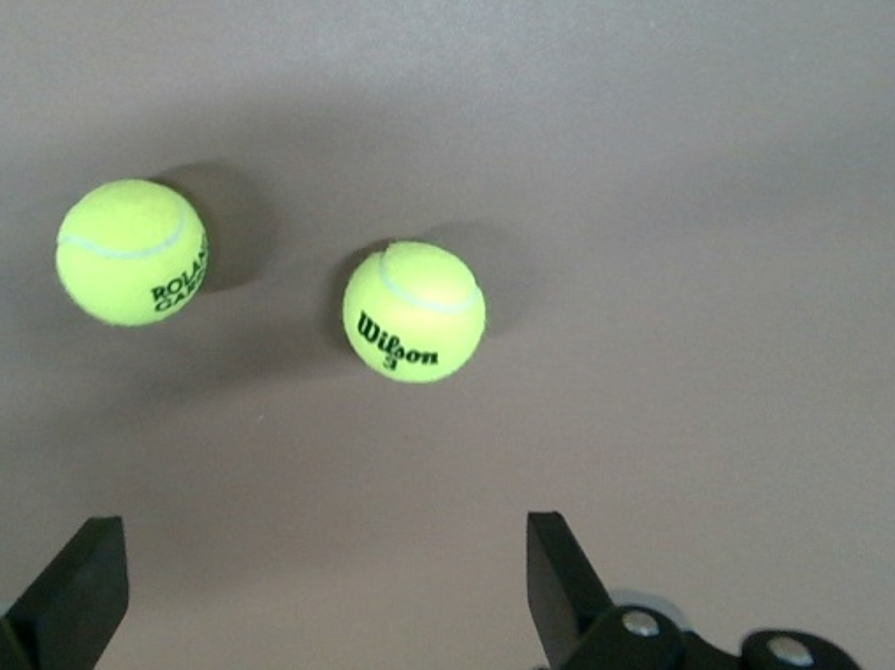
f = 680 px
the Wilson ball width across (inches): 3
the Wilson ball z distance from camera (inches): 12
